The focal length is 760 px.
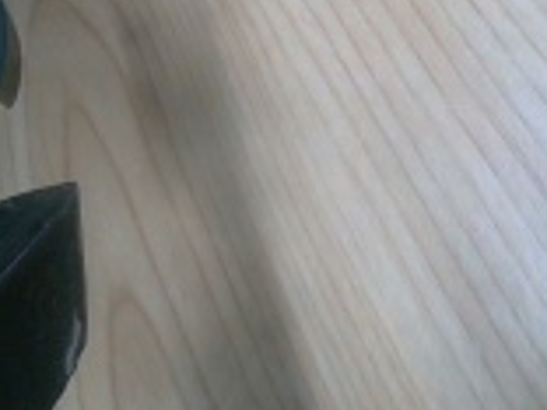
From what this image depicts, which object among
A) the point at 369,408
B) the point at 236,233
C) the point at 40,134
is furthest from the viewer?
the point at 40,134

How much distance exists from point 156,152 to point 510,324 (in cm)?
7.7

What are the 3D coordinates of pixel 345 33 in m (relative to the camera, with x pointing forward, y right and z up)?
(0.166, 0.016, 0.038)

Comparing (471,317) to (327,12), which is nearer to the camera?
(471,317)

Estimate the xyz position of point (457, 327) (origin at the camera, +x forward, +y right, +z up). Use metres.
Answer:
(0.128, 0.031, -0.021)

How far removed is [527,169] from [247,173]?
53 mm

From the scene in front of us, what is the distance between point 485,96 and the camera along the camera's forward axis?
0.151m

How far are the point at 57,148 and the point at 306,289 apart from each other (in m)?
0.064

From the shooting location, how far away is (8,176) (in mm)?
162

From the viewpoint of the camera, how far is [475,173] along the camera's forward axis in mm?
143

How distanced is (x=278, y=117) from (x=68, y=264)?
0.082 metres

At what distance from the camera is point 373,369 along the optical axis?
0.416 feet

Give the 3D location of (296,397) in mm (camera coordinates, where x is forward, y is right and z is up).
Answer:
(127, 4, -32)

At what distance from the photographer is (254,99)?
16.1cm

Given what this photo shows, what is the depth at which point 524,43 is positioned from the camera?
6.16 inches

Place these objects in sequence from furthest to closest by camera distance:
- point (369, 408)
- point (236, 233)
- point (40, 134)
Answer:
point (40, 134)
point (236, 233)
point (369, 408)

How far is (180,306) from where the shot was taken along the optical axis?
139 mm

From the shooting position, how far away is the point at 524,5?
0.530 feet

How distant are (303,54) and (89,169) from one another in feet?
0.170

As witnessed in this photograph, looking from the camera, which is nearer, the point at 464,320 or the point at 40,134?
the point at 464,320

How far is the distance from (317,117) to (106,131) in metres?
0.045

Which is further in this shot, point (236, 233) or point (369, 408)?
point (236, 233)

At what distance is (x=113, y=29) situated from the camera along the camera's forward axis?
0.179m
